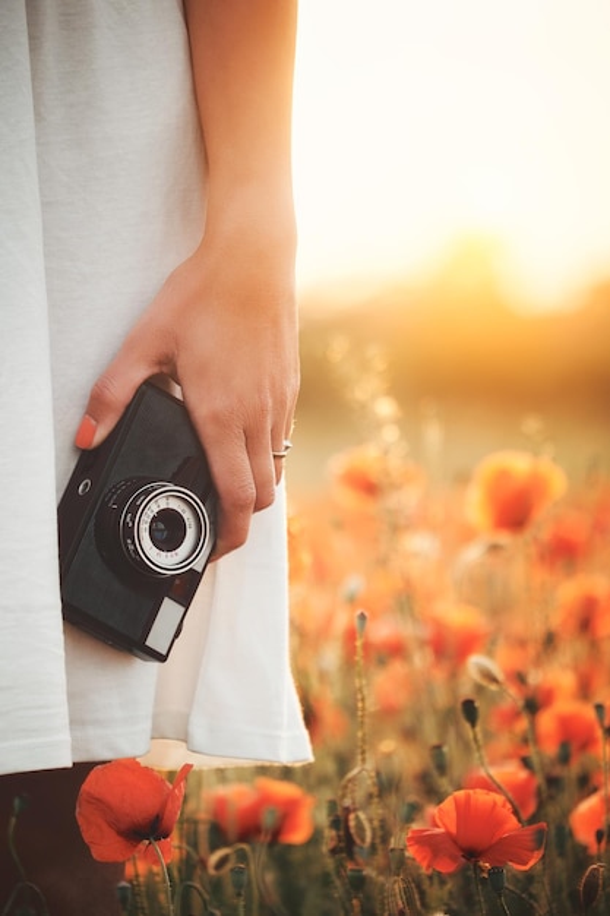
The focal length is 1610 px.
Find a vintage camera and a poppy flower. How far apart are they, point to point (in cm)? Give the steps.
Vintage camera: at (138, 528), depth ≈ 70.6 cm
Poppy flower: at (476, 834), depth ≈ 73.9 cm
Difference in the image plane ≈ 20.8 cm
Depth difference = 73.9 - 70.6 = 3.3 cm
Distance = sqrt(difference in the image plane^2 + depth difference^2) = sqrt(20.8^2 + 3.3^2) = 21.1 cm
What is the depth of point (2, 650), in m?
0.66
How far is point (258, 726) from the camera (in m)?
0.76
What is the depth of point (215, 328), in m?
0.70
